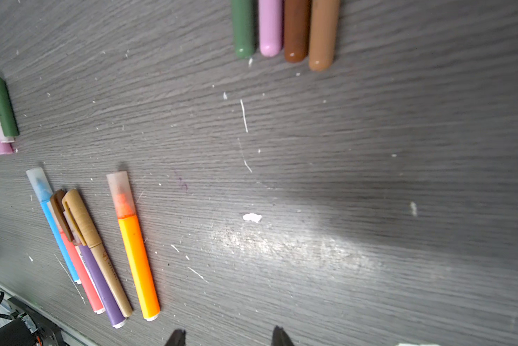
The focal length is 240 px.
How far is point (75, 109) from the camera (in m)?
0.208
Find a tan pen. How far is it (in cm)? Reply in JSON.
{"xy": [73, 203], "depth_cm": 23.5}
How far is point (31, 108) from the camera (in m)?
0.245
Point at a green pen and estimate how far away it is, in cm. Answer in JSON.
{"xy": [246, 52], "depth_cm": 11.6}
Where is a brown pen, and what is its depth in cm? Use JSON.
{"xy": [325, 49], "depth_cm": 9.8}
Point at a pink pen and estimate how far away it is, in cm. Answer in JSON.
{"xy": [3, 147], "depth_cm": 28.2}
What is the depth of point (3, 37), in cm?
23.2
